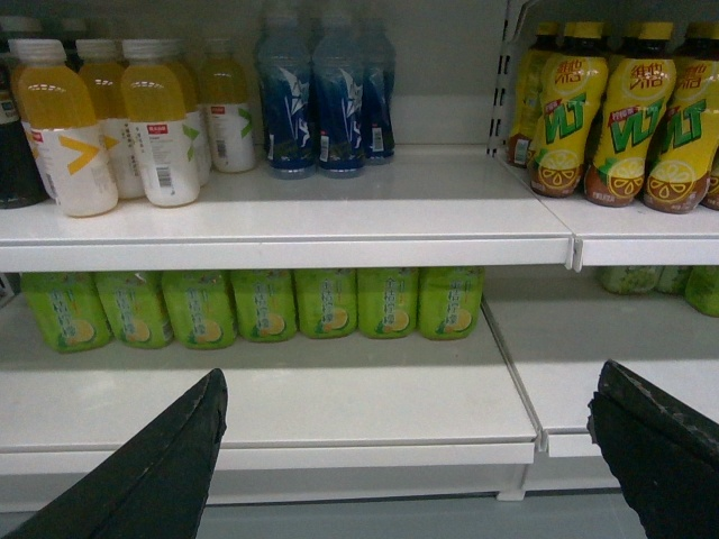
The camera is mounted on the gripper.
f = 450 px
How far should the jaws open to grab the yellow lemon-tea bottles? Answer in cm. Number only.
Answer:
6.5
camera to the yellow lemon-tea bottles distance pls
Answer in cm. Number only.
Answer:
53.0
